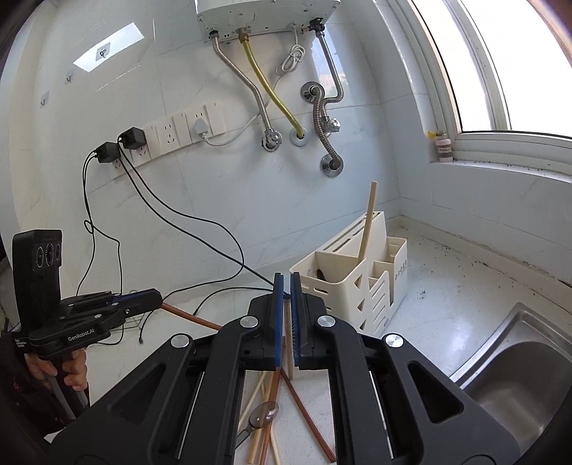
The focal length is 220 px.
Camera distance of the cream utensil holder at [357, 282] in meters? 0.232
Please estimate how far pixel [196, 187] lies from the spoon at [264, 411]. Use meters. 0.495
Depth estimate for the spoon at [264, 411], please. Use meters. 0.214
Camera distance of pixel [129, 124] in meters? 0.427
which one is more distant pixel [271, 407] or pixel [243, 282] pixel [243, 282]
